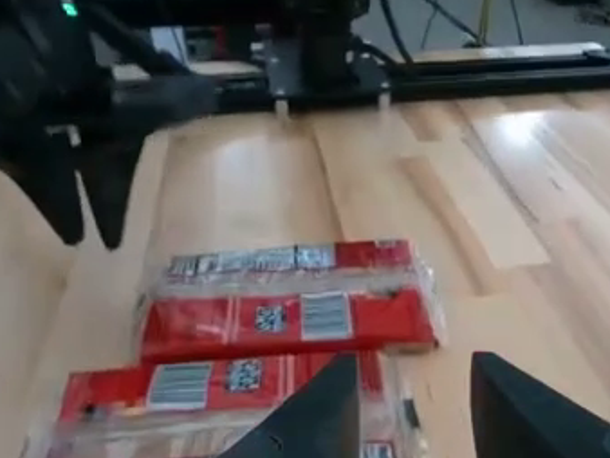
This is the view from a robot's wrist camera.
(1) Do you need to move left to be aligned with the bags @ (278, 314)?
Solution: Yes
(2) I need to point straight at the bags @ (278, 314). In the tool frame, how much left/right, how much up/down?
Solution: Left by 5.9 cm / down by 8.1 cm
